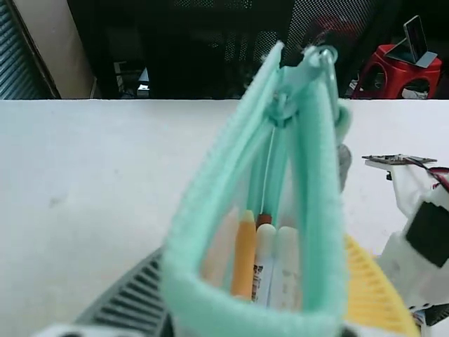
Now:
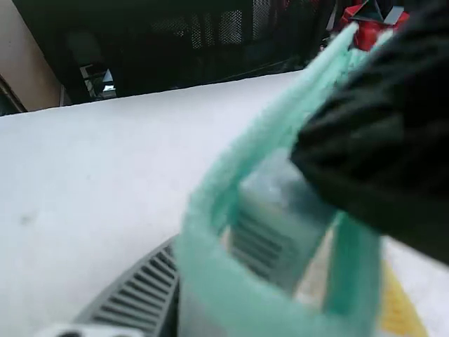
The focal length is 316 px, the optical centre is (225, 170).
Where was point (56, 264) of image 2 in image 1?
[78, 250]
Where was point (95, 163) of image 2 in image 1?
[123, 158]
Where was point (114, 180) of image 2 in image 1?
[140, 177]
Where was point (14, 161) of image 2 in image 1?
[46, 145]
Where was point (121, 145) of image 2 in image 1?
[150, 145]
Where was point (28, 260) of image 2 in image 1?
[51, 242]
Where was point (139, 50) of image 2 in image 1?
[175, 56]
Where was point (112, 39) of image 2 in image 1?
[151, 41]
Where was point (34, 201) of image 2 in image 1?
[62, 186]
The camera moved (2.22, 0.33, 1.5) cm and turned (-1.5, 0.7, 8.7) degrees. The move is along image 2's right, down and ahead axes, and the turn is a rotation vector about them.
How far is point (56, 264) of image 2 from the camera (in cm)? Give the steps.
Match in image 1: (78, 250)
Lens distortion: small
Corrected for the turn = (78, 250) rotated by (1.5, -0.7, -8.7) degrees = (88, 263)
Parallax in x = 88 − 56 = 32 px
Pixels from centre = 88 − 225 = -137 px
Depth = (focal length × move right − pixels from centre × move ahead) ÷ parallax = (316 × 2.22 − (-137) × 1.5) ÷ 32 = (701.52 − (-205.5)) ÷ 32 = 907.02 ÷ 32 = 28.3 cm
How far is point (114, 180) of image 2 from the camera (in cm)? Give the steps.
Match in image 1: (140, 177)
Lens distortion: small
Corrected for the turn = (140, 177) rotated by (1.5, -0.7, -8.7) degrees = (137, 182)
Parallax in x = 137 − 114 = 23 px
Pixels from centre = 137 − 225 = -88 px
Depth = (focal length × move right − pixels from centre × move ahead) ÷ parallax = (316 × 2.22 − (-88) × 1.5) ÷ 23 = (701.52 − (-132)) ÷ 23 = 833.52 ÷ 23 = 36.2 cm
